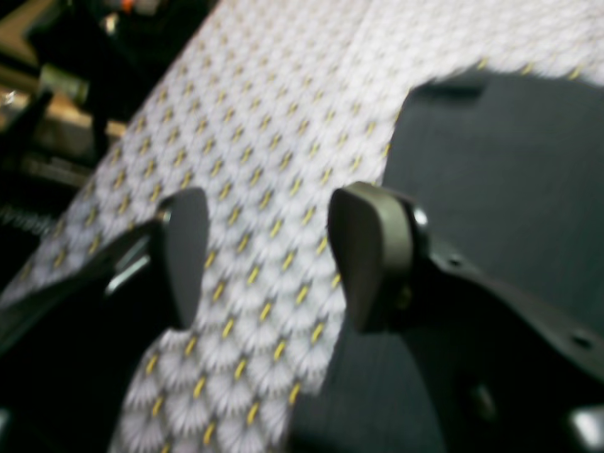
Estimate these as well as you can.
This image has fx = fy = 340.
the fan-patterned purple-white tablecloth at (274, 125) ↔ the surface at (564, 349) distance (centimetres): 30.2
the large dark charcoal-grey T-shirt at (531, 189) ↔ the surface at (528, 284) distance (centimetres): 8.2
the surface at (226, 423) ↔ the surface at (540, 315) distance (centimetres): 20.1
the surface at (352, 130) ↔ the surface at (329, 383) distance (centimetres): 21.5
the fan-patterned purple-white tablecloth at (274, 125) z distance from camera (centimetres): 32.5
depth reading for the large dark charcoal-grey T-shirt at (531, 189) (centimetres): 27.8
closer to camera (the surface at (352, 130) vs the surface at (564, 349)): surface at (564, 349)
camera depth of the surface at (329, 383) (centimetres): 21.6
